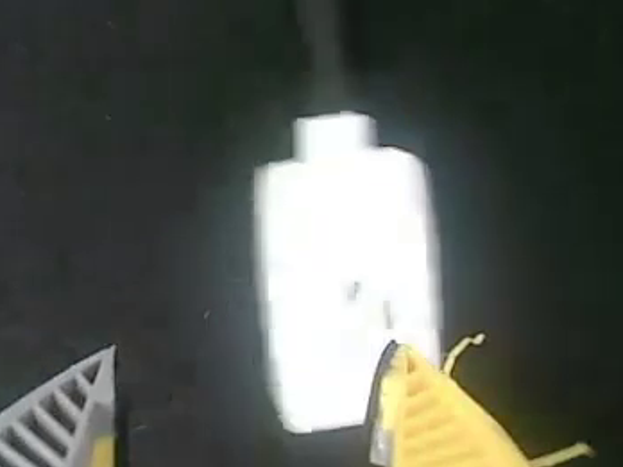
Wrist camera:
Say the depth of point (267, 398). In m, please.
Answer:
0.173 m.
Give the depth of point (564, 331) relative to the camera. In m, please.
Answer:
0.178 m.
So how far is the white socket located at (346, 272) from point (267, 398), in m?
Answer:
0.031 m.
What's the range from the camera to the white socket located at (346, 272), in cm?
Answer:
17.3 cm.
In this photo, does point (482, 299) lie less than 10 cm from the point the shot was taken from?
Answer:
No.
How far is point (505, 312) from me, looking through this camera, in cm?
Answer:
17.7 cm.
